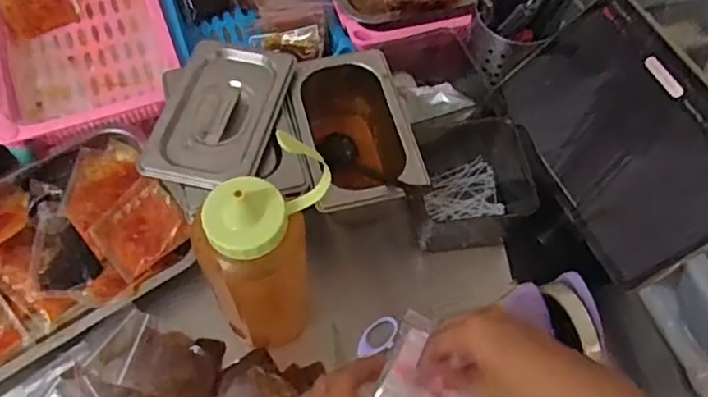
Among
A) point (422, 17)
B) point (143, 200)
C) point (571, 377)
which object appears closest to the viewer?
point (571, 377)

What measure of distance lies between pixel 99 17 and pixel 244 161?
344mm

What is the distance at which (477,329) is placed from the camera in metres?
0.414

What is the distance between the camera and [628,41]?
66.0 cm

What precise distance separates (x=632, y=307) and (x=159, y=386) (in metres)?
0.473

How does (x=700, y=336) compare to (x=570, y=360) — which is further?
(x=700, y=336)

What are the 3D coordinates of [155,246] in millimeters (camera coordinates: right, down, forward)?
(-195, 47, 600)

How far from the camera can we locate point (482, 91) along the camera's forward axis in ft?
2.195

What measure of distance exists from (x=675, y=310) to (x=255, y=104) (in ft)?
1.502

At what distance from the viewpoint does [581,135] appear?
0.755 m

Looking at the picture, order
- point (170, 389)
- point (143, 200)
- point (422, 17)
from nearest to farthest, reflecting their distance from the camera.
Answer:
point (170, 389) < point (143, 200) < point (422, 17)

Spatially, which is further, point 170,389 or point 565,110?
point 565,110

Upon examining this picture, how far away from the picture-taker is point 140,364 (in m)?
0.553

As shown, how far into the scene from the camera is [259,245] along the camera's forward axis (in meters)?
0.413

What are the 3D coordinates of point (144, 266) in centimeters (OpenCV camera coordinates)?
(-20.4, 6.7, 59.2)

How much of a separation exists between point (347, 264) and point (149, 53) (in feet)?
1.127

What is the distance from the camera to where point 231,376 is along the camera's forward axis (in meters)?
0.573

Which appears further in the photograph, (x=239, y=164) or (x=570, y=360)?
(x=239, y=164)

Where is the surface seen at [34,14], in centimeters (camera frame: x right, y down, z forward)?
(-38.0, -21.9, 72.6)

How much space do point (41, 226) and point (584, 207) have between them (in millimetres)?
630

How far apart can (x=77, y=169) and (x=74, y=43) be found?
0.187 m

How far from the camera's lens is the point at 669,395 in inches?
23.52

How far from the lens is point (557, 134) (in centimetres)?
78.0
